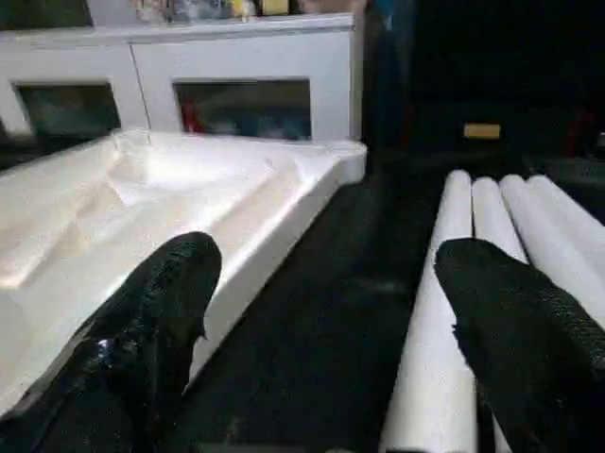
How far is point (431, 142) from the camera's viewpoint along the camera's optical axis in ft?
1.88

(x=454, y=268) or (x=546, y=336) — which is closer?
(x=546, y=336)

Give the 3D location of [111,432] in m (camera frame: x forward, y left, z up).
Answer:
(0.061, 0.032, -0.034)

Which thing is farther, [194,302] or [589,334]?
[194,302]

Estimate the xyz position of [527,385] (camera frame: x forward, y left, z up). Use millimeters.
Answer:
(66, -40, -28)

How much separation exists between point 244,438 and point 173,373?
0.13 meters

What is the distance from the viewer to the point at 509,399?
7.0 centimetres

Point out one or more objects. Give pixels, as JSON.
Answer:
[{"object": "legs", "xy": [431, 335]}]

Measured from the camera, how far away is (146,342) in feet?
0.23

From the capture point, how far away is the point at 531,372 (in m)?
0.06

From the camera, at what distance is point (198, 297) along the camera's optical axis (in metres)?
0.09

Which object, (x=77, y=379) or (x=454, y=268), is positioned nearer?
(x=77, y=379)

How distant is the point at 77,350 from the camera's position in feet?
0.20

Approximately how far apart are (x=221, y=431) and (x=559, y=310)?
0.575ft

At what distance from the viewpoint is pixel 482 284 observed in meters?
0.08

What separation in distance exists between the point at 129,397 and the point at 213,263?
3.6 centimetres

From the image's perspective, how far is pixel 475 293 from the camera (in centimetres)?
7.9
